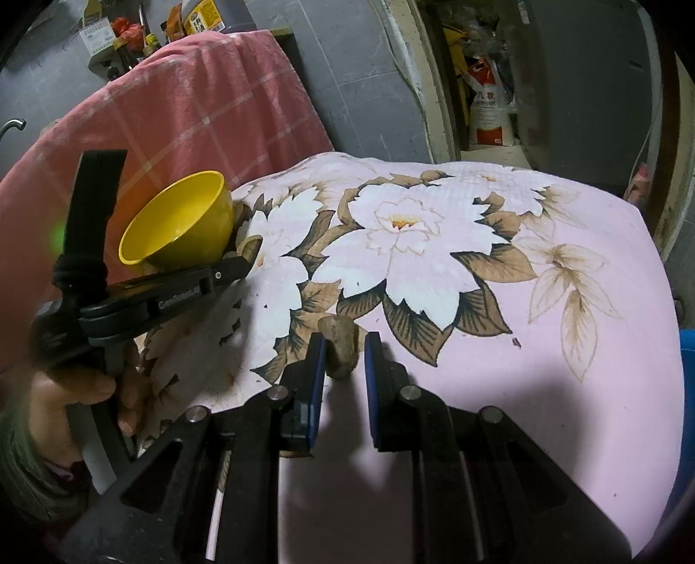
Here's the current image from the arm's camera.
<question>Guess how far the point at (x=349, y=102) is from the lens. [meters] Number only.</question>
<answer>0.490</answer>
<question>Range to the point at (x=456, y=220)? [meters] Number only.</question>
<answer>0.136</answer>
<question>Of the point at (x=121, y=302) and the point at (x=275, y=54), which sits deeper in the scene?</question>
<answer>point at (x=275, y=54)</answer>
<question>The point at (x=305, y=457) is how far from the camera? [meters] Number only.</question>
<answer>0.102</answer>
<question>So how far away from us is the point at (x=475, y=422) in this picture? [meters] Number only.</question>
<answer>0.062</answer>
